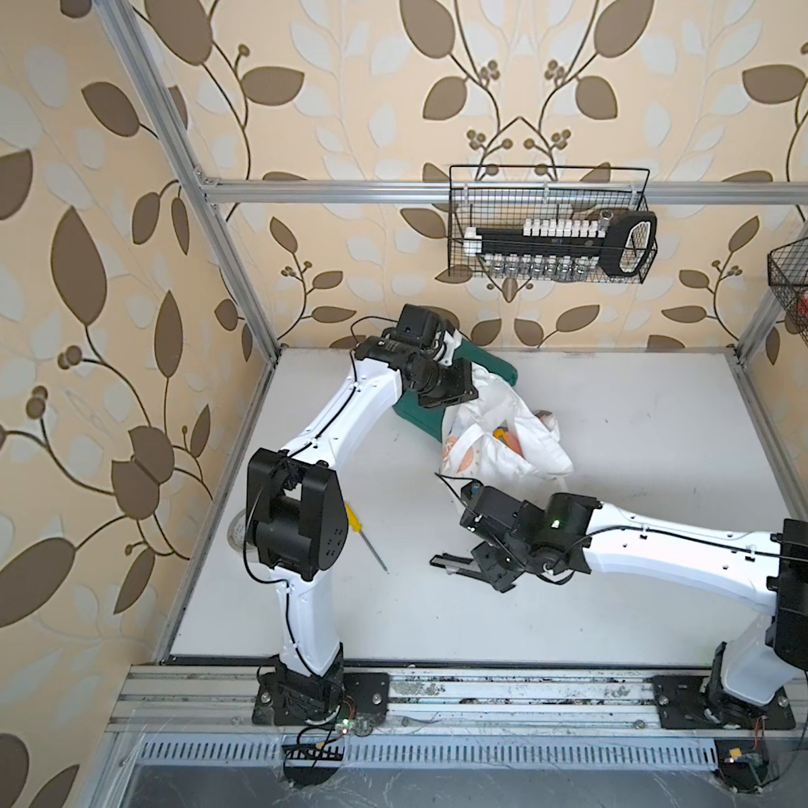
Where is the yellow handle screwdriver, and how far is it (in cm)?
(351, 515), 94.0 cm
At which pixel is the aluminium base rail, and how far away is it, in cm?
(145, 703), 75.7 cm
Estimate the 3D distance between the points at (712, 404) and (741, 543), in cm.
74.8
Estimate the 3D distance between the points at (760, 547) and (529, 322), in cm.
82.7
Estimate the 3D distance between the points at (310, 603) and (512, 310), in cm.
80.3
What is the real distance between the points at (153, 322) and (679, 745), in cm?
105.7
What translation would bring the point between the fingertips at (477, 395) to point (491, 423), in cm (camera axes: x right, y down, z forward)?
2.9, 5.5, 12.0
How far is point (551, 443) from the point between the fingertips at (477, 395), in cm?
16.5
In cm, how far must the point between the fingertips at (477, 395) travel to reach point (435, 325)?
19.0
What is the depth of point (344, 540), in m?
0.568
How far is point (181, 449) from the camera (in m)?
0.916
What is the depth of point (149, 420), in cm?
82.2
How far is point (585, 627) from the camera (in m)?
0.827
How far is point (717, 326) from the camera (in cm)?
121.1
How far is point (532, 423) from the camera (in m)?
0.901
